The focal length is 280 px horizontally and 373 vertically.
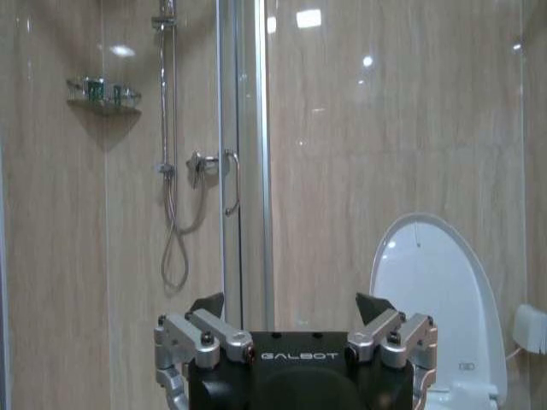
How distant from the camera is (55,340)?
1.147 m

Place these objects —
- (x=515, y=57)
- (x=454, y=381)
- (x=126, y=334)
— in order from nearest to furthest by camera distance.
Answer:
(x=454, y=381), (x=515, y=57), (x=126, y=334)

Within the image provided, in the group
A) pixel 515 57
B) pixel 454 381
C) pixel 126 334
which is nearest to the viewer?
pixel 454 381

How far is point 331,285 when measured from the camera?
49.93 inches

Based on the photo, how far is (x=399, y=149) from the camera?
1.231m

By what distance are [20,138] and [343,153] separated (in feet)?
4.146

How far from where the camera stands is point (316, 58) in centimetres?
128.2

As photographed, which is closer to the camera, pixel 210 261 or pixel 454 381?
pixel 454 381

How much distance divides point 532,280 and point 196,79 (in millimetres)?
1595

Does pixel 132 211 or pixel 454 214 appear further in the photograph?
pixel 132 211

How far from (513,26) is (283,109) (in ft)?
3.242

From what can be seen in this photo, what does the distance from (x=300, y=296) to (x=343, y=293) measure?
19.4 cm

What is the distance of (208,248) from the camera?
1353 mm

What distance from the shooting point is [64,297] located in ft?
3.890

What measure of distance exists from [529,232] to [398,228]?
595 mm

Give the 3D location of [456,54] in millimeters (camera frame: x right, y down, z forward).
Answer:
(774, -496, 1193)

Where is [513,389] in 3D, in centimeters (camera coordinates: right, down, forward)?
(98.5, 56.7, 115.7)

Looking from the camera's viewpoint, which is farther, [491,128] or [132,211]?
[132,211]

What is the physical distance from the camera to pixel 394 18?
122.8 centimetres

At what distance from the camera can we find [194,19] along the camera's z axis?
135.1 centimetres

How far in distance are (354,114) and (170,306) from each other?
3.669ft

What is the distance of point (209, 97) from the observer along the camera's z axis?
1355 millimetres

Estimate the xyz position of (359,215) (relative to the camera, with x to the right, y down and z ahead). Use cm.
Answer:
(37.1, 2.5, 125.4)
